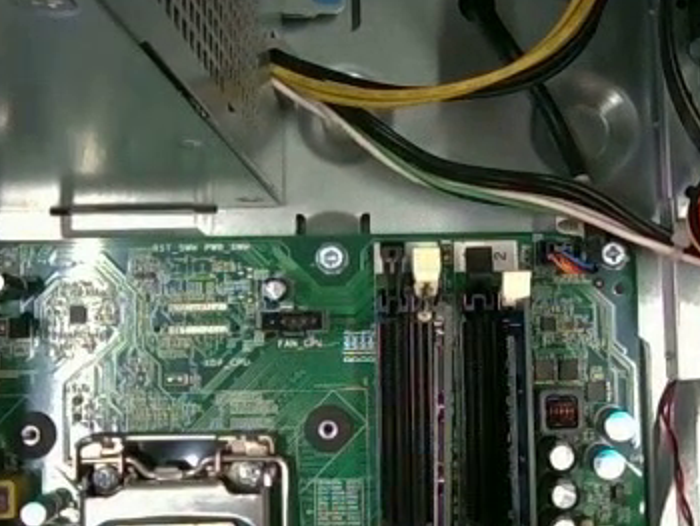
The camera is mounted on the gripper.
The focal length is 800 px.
### Compute the norm of the vector from the green motherboard @ (x=193, y=315) to point (x=159, y=399). I need it in inches. Round it. Just the number.
1

### If I drew a straight line from point (x=567, y=503) to point (x=205, y=517), how long would it be? I need it in inches. Round it. Just the number.
3

### What's the z-distance of the green motherboard @ (x=193, y=315) from the camera? I need it in inches. Round it. Just the number.
8

### Work out how far point (x=205, y=517) is from the camera's viewpoint. I need it in inches. Round it. Just the number.
8

### Relative to the camera, is point (x=311, y=205) nearer than point (x=567, y=503)?
No.

### Which one is less deep in the scene, point (x=155, y=155) or point (x=159, y=399)?
point (x=155, y=155)

### How far does the camera sit from point (x=507, y=59)? I need it in inches. Round it. Just the number.
8

### How far from the camera would you say point (x=203, y=481) is? I need it in inches. Round it. Just the number.
8

